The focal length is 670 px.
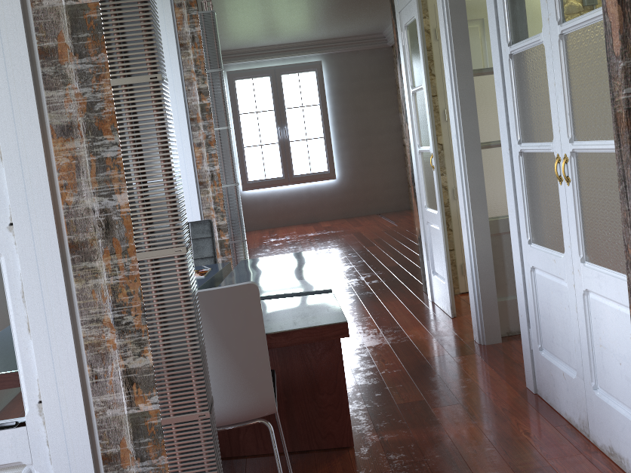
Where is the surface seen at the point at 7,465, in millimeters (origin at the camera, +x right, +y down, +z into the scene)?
(-732, 543, 1644)

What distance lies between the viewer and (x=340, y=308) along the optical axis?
2.57 meters

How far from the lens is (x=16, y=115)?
4.99 ft

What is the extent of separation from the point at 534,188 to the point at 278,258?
162 centimetres

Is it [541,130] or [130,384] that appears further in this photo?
[541,130]

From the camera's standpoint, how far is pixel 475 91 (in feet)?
12.7

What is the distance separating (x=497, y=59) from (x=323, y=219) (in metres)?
8.41

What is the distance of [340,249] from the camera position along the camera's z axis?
8.16 metres

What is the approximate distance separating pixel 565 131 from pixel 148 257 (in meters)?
1.65

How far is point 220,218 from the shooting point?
185 inches

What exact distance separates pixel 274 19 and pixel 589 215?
7.00 metres

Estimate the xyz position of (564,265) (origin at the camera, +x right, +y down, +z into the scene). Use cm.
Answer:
(99, 12, 264)

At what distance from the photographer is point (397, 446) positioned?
2.84m

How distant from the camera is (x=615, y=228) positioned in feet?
7.33

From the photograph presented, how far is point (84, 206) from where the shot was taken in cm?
155

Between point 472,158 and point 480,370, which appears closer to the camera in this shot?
point 480,370

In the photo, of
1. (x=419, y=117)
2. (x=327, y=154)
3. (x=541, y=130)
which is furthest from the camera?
(x=327, y=154)

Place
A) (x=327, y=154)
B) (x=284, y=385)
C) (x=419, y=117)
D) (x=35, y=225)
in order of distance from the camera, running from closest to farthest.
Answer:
(x=35, y=225), (x=284, y=385), (x=419, y=117), (x=327, y=154)

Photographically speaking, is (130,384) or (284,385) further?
(284,385)

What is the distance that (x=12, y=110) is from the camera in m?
1.52

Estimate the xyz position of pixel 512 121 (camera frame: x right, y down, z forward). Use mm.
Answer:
(885, -514, 2955)

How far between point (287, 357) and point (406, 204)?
28.9 feet

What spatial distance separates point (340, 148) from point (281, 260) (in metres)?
7.59
